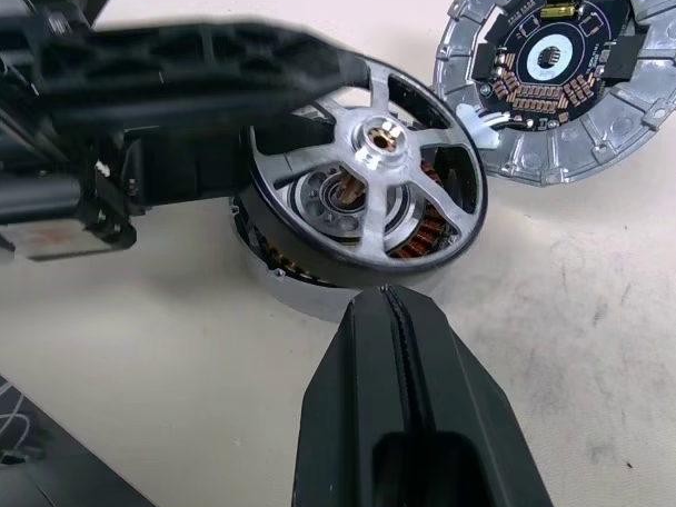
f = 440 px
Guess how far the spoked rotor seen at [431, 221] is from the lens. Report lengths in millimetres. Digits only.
139

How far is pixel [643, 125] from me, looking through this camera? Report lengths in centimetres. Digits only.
13

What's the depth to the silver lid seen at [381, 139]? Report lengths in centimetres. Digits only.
13

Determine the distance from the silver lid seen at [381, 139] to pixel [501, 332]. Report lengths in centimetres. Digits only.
9

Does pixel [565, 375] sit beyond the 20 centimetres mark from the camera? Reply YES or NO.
NO

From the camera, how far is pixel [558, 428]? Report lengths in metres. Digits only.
0.15

